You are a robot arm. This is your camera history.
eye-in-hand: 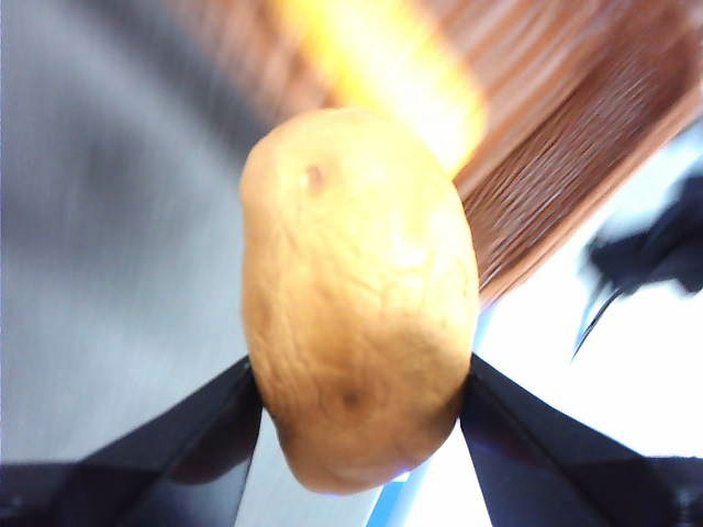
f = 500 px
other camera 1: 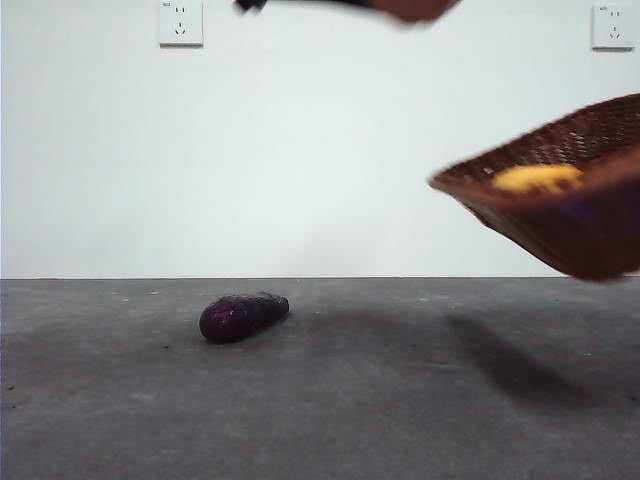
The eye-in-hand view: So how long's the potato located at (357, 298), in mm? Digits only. 91
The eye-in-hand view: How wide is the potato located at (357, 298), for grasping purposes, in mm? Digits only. 54
